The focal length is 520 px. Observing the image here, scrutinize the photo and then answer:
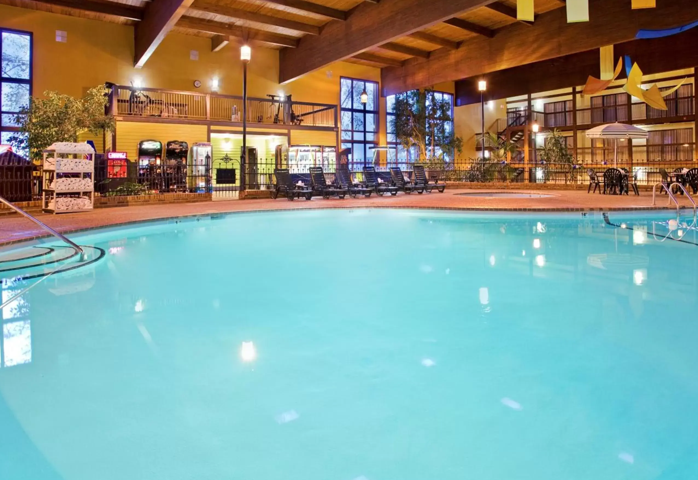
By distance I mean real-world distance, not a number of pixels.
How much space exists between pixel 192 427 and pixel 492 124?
25819 mm

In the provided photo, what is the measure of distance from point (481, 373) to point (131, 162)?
14668 mm

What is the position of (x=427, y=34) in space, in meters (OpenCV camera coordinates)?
(2.52, -6.60, 16.40)

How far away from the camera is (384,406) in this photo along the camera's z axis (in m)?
2.04

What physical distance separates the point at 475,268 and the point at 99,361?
10.7 feet

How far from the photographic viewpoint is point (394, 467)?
5.33 feet

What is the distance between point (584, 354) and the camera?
8.39 feet

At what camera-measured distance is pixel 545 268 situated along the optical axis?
4.73 meters

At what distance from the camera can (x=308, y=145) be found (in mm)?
18794

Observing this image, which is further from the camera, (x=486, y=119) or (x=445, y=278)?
(x=486, y=119)

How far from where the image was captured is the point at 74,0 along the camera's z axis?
1458 cm

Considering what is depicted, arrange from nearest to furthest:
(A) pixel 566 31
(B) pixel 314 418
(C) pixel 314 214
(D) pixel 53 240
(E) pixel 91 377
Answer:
1. (B) pixel 314 418
2. (E) pixel 91 377
3. (D) pixel 53 240
4. (C) pixel 314 214
5. (A) pixel 566 31

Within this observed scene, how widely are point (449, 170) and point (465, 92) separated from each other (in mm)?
7851

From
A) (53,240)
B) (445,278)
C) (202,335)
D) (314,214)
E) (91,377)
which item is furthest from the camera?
(314,214)

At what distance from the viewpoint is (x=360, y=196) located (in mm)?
13822

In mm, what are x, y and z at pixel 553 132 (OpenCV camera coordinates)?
(8561, -4498, 21266)

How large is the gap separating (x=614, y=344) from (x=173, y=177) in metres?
12.7

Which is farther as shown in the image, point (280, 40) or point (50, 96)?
point (280, 40)

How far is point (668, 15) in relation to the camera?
10.9 metres

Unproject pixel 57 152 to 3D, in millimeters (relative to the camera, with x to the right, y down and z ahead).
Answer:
(-4969, -1500, 8968)

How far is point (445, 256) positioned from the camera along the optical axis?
17.7 feet

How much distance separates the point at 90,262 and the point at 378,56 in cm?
1717

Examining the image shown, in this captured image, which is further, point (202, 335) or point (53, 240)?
point (53, 240)
